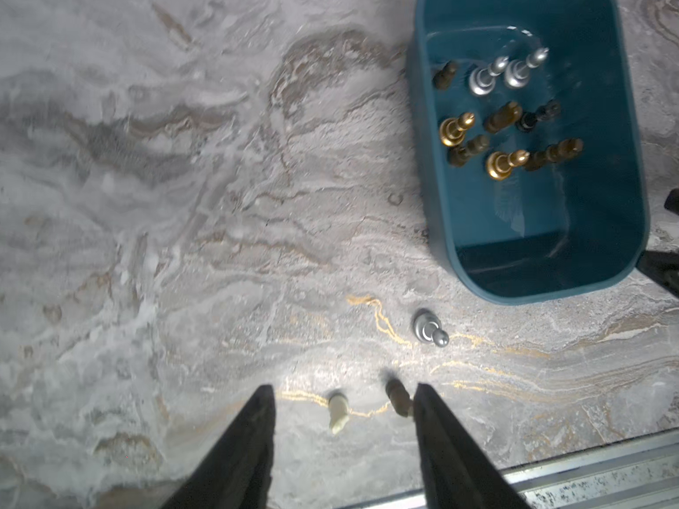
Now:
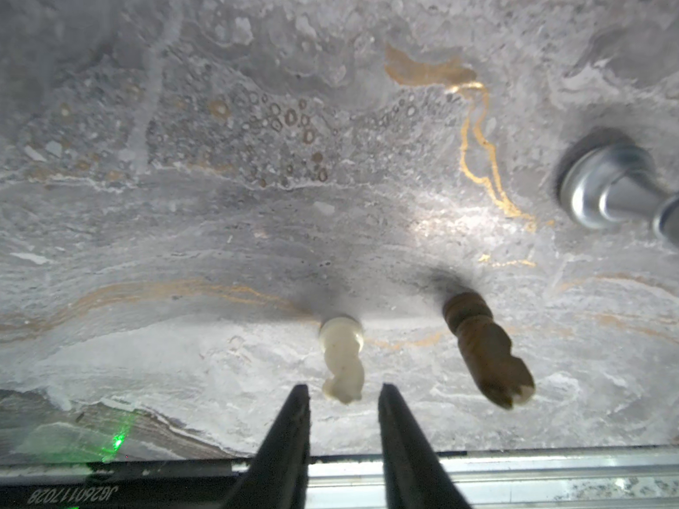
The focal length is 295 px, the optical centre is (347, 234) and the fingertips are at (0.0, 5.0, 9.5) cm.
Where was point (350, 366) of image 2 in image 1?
[342, 415]
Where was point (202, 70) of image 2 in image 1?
[288, 308]
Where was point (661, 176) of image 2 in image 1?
[447, 321]
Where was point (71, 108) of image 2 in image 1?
[242, 325]
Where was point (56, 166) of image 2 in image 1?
[231, 347]
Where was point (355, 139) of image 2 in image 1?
[340, 323]
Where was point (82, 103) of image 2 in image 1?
[247, 323]
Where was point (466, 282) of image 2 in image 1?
[392, 374]
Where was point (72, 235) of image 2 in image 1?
[229, 376]
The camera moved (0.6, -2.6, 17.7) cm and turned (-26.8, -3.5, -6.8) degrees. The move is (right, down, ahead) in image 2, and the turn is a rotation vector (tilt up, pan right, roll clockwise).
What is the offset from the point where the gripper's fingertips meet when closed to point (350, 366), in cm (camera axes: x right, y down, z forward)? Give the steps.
In image 1: (342, 415)
Lens distortion: small, but non-square pixels can throw off triangulation
Depth by eye ≈ 9.9 cm
Right of the camera ≈ 0.1 cm
Down from the camera ≈ 4.1 cm
From the fingertips = (right, down, depth) - fingertips = (0.1, 4.1, 9.9) - (0.0, 5.0, 9.5) = (0.1, -0.9, 0.4) cm
Between the fingers? maybe
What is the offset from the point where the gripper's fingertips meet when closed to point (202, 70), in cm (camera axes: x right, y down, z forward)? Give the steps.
In image 1: (288, 308)
Lens distortion: small
With the camera's turn undone = (288, 308) rotated by (26.8, 3.5, 6.8) degrees = (307, 161)
Parallax in x = 307 - 202 = 105 px
Pixels from centre = 307 - 347 = -40 px
Depth = (focal length · move right - pixels from centre · move ahead) / parallax = (295 · 0.6 - (-40) · 17.7) / 105 = (177 - (-708)) / 105 = 885 / 105 = 8.4 cm
Right of the camera ≈ -4.1 cm
Down from the camera ≈ -4.4 cm
From the fingertips = (right, down, depth) - fingertips = (-4.1, -4.4, 8.4) - (0.0, 5.0, 9.5) = (-4.1, -9.4, -1.1) cm
Between the fingers? no
